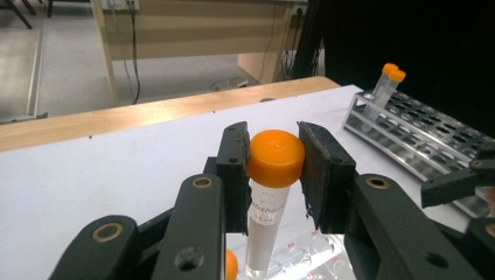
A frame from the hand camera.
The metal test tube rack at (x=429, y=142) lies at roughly 38.6 centimeters from the camera.
